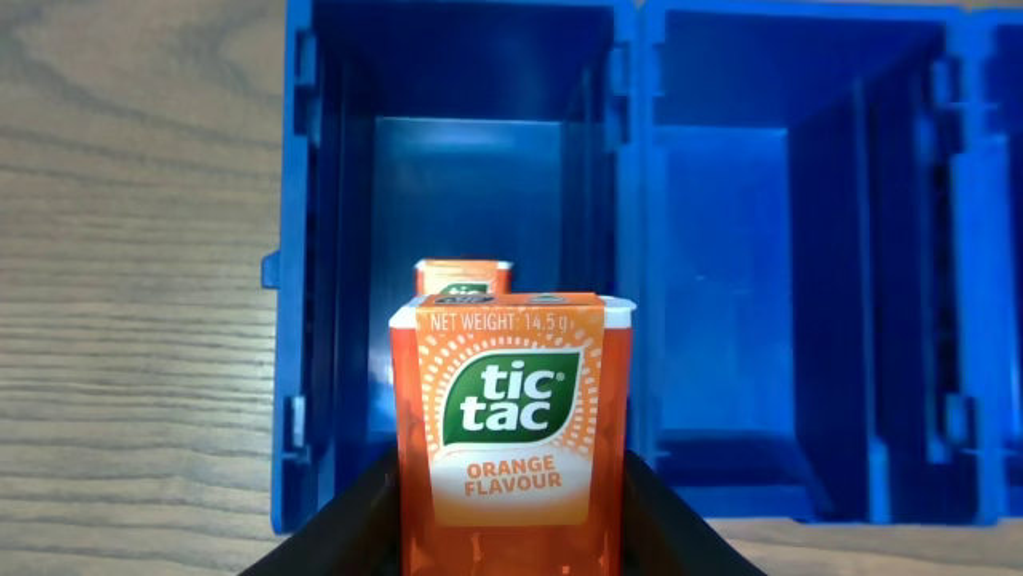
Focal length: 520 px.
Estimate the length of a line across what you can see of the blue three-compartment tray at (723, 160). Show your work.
Actual size ≈ 20.7 cm
Edge pixels: (264, 266), (1012, 266)
Apparent size = 1012 - 264 = 748 px
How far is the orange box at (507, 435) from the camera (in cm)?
8.1
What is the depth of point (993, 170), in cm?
14.7
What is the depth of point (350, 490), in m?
0.08
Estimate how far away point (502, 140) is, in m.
0.22
